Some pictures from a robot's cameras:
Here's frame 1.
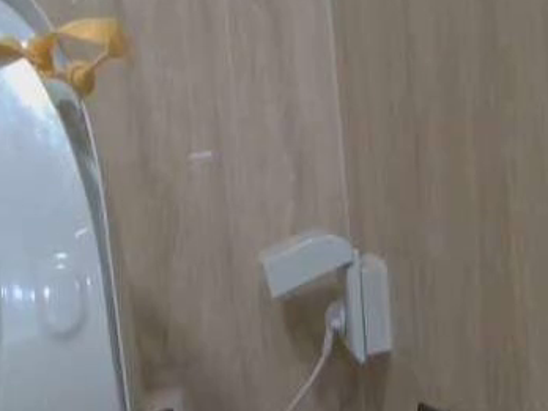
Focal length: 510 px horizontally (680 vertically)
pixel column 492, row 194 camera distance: 39.6 cm.
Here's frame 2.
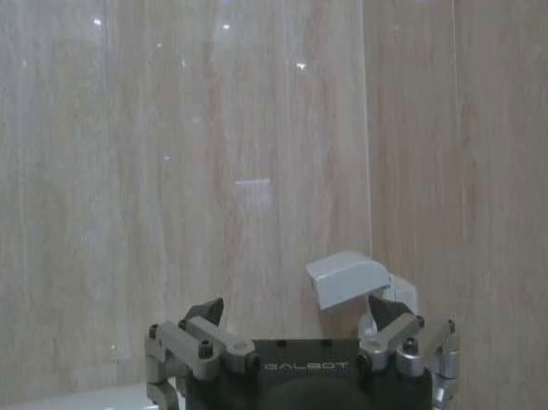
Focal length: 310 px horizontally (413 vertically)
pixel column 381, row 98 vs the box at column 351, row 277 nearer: The box at column 351, row 277.
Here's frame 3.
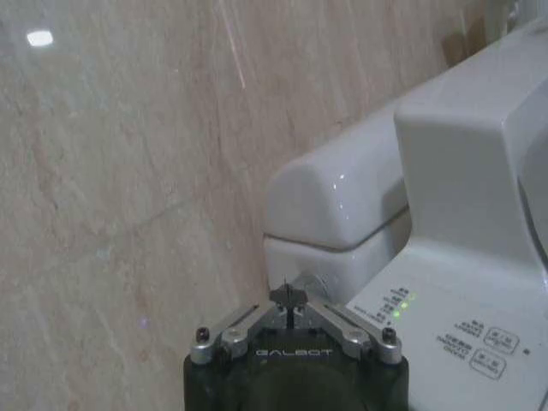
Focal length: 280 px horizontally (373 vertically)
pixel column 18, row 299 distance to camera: 25.0 cm.
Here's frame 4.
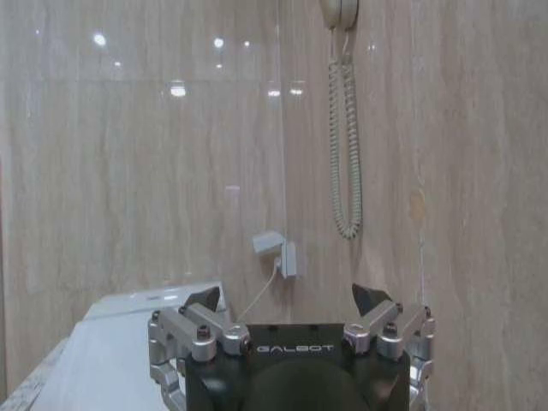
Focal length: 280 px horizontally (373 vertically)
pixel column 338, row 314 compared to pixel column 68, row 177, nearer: Pixel column 338, row 314.
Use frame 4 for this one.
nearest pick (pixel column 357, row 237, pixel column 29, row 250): Pixel column 357, row 237.
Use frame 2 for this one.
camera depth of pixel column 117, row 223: 54.6 cm.
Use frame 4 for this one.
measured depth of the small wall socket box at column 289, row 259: 101.5 cm.
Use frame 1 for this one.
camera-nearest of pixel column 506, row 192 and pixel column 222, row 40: Pixel column 506, row 192.
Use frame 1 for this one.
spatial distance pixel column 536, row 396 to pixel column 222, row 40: 56.3 cm.
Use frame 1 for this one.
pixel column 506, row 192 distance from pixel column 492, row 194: 1.9 cm.
